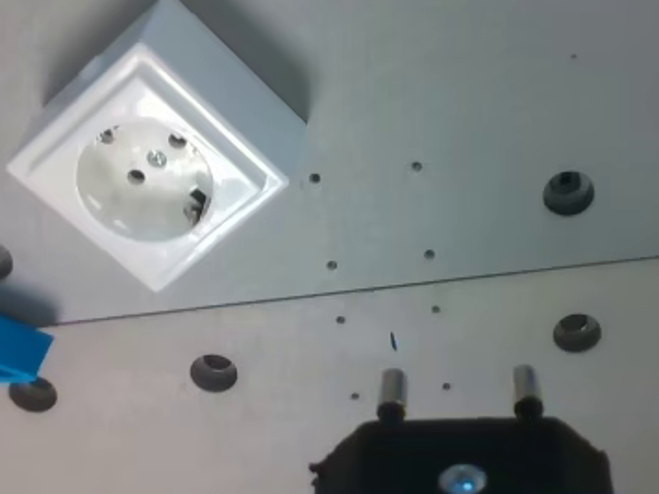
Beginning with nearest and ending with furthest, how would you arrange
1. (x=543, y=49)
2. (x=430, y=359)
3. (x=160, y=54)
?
(x=160, y=54), (x=543, y=49), (x=430, y=359)

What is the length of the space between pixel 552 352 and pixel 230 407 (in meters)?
0.126

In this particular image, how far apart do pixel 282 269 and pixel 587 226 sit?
11.1 centimetres

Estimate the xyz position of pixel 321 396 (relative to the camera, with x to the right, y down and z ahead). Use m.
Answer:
(-0.003, 0.058, 0.441)

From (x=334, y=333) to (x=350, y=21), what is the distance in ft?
0.398

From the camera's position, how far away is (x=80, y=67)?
0.381m

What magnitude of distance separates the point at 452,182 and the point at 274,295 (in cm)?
7.9

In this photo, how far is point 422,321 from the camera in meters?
0.421

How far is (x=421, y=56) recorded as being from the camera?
0.371m

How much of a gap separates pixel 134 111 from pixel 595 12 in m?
0.148

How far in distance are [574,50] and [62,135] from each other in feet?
0.532

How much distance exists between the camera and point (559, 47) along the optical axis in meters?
0.366

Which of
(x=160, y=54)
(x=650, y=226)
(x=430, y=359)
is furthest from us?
(x=430, y=359)

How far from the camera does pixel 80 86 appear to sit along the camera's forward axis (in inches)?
13.90

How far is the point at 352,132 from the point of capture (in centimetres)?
38.5

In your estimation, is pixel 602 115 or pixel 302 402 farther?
pixel 302 402

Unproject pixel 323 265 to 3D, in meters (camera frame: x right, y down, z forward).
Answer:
(-0.002, 0.007, 0.412)

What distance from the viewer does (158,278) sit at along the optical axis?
1.191ft

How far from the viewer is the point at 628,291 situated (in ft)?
1.346

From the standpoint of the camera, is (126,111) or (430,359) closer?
(126,111)

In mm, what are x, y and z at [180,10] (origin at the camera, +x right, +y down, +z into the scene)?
(-46, -74, 363)

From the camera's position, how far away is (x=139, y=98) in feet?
1.090
